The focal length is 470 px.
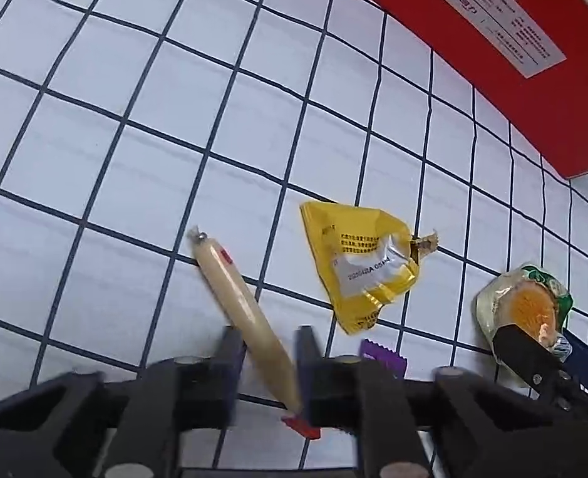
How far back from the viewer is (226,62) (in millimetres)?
210

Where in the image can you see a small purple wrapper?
(382, 357)

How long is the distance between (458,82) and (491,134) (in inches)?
1.61

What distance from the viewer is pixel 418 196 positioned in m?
0.245

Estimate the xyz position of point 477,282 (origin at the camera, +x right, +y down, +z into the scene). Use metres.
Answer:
(0.105, 0.025, 0.254)

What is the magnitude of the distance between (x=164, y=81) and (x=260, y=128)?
0.049m

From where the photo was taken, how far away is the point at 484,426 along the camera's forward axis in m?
0.071

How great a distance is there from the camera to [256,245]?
198mm

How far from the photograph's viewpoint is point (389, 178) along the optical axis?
0.783 ft

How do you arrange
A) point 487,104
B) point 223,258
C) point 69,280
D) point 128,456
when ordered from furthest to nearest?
point 487,104 > point 223,258 > point 69,280 > point 128,456

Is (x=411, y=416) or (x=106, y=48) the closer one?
(x=411, y=416)

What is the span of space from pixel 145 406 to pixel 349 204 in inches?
5.66

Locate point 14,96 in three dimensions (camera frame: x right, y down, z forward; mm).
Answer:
(-114, -58, 161)

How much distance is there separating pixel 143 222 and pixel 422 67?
19.6cm

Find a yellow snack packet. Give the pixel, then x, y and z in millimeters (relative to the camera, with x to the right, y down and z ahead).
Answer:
(361, 266), at (27, 11, 185)

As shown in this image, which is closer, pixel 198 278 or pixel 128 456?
pixel 128 456

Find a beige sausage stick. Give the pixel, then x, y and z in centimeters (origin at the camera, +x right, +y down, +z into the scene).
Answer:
(242, 304), at (-2.0, 2.5, 18.1)

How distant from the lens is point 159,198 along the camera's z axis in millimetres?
183

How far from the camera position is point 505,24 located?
233 mm

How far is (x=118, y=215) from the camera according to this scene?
0.174 meters
